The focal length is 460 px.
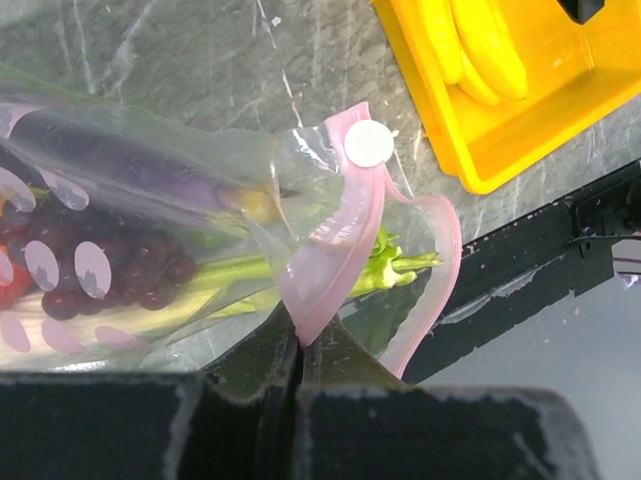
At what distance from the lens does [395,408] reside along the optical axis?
0.03 meters

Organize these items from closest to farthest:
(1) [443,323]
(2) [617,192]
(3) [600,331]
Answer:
1. (1) [443,323]
2. (2) [617,192]
3. (3) [600,331]

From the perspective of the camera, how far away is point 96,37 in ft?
1.10

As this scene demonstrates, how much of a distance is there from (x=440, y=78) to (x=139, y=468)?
1.252 ft

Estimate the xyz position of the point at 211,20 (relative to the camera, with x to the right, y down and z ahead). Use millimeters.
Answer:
(-85, -171, 360)

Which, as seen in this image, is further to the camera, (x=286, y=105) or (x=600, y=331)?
(x=600, y=331)

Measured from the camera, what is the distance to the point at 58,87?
33.4cm

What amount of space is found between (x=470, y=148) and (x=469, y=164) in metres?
0.07

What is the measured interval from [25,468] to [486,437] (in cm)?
3.1

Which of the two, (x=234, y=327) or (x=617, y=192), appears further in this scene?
(x=617, y=192)

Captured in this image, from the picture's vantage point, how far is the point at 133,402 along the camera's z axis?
33 millimetres

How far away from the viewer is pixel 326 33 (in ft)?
1.29

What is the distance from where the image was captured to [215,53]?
0.37 m

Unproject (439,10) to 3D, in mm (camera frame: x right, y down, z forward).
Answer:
(94, -181, 360)

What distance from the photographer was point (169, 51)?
1.164 feet

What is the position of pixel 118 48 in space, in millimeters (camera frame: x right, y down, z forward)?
(-150, -142, 343)

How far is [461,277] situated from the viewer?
1.587ft

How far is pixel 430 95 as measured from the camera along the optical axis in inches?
14.72

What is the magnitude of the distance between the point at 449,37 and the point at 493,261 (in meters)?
0.24

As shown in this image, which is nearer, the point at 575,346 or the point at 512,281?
the point at 512,281

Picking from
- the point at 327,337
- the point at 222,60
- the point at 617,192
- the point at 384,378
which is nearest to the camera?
the point at 384,378

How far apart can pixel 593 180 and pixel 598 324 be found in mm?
182

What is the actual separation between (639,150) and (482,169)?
0.27m
